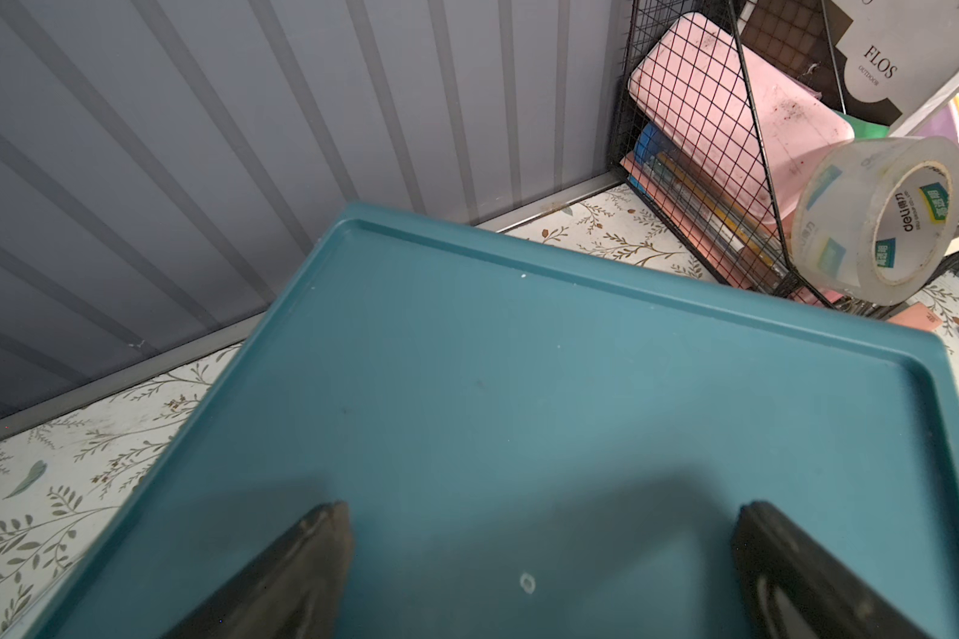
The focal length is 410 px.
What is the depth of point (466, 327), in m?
0.13
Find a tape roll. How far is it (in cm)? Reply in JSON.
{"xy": [877, 214], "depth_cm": 26.1}
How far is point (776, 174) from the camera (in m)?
0.32
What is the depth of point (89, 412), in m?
0.35
